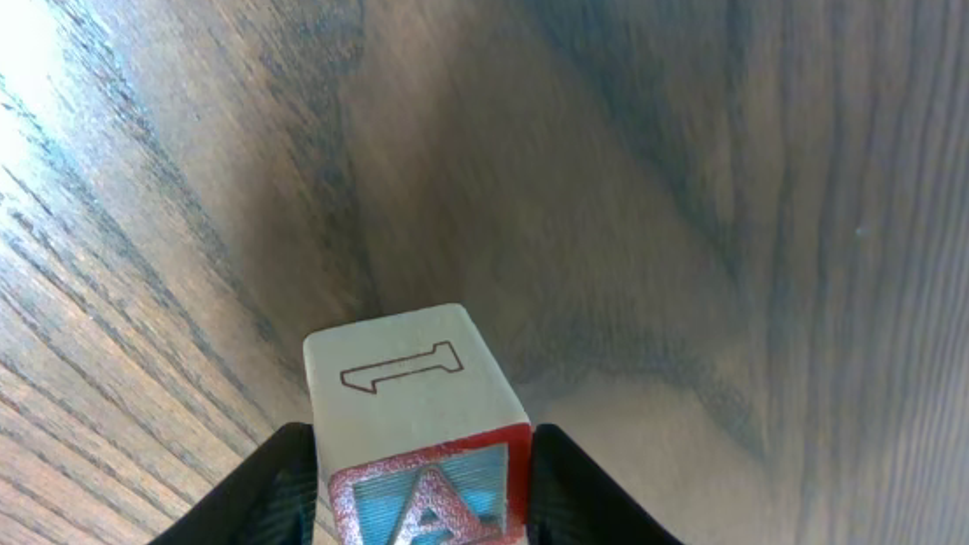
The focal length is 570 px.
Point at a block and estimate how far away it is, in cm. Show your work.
Location: (421, 419)
Opposite edges: (317, 456), (529, 428)
Span in pixels = √((529 − 317)² + (456 − 428)²) = 214 px
Real span ≈ 3.0 cm
Distance from the camera = focal length × real span / span in pixels = 570 × 3.0 / 214 = 8.0 cm
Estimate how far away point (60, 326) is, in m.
0.09
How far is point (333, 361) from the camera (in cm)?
9.1
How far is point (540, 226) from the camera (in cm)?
10.0
